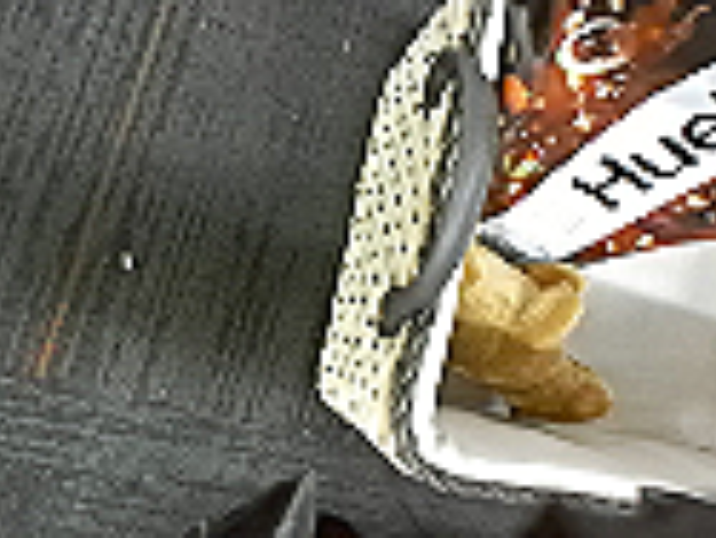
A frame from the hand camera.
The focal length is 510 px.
What distance separates the spot at pixel 317,65 from the spot at pixel 386,128? Use centimetres. Answer: 8.3 centimetres.
Identify the one closer to the camera: the spot at pixel 317,65 or the spot at pixel 518,37. Answer: The spot at pixel 518,37.
In terms of distance to the camera, which is greater: the spot at pixel 449,277 or the spot at pixel 157,163? Answer: The spot at pixel 157,163.
camera to the spot at pixel 37,123 distance pls
Use centimetres. Answer: 36.1 centimetres.
Tell me the distance from the camera to the spot at pixel 128,449. Use centimetres. Answer: 36.1 centimetres.
Estimate the distance between the camera and the spot at pixel 386,128. Use centimetres. Answer: 38.5 centimetres.
Quick check: how far is the spot at pixel 157,163 from the spot at pixel 518,37? Use centimetres. Answer: 25.9 centimetres.
